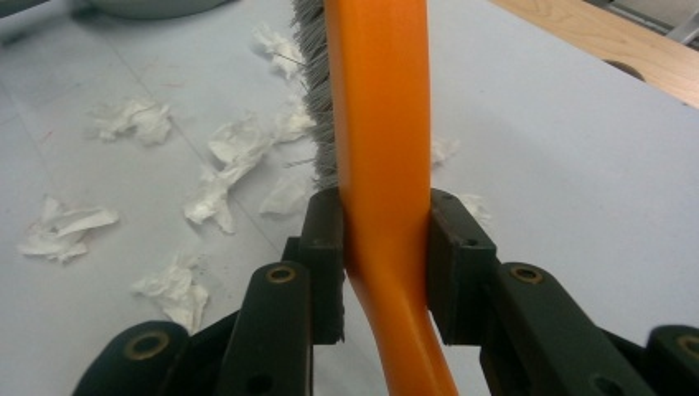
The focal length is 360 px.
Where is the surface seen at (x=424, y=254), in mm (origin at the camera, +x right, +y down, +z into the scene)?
(19, 15, 92)

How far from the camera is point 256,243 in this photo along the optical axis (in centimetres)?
22.4

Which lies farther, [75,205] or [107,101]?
[107,101]

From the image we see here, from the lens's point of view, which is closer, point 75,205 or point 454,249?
point 454,249

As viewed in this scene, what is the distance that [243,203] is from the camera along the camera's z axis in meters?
0.238

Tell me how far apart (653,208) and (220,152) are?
284 mm

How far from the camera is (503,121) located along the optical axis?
0.265 meters

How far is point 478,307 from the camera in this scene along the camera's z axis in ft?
0.252

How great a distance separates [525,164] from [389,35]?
200mm

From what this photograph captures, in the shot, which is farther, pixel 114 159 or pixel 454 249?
pixel 114 159

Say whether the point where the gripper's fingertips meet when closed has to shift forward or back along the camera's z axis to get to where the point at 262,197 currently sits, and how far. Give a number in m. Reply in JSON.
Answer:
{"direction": "forward", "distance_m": 0.127}

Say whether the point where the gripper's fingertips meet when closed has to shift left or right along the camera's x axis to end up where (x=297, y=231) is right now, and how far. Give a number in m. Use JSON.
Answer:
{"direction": "left", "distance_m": 0.041}

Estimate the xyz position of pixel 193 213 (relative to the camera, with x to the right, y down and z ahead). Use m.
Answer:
(-0.097, 0.010, 0.224)

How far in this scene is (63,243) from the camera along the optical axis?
0.757 ft

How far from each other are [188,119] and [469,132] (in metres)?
0.215

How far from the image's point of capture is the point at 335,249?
0.076m

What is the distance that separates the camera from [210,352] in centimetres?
6.5

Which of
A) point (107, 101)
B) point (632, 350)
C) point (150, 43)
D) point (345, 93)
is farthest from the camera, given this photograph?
point (150, 43)

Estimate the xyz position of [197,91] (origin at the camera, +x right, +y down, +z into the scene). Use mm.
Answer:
(-126, -88, 297)

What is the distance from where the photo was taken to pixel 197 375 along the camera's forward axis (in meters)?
0.062

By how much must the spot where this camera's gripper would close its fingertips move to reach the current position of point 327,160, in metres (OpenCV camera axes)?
(-0.018, -0.022, 0.038)

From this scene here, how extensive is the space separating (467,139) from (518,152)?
36mm

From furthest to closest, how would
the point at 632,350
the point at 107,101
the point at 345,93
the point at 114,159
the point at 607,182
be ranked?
the point at 107,101, the point at 114,159, the point at 607,182, the point at 345,93, the point at 632,350

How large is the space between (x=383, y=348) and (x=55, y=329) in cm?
21.1

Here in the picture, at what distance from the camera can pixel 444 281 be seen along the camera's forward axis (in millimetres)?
80

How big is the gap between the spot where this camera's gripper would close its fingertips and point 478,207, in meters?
0.137

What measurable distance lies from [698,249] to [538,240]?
9.1 cm
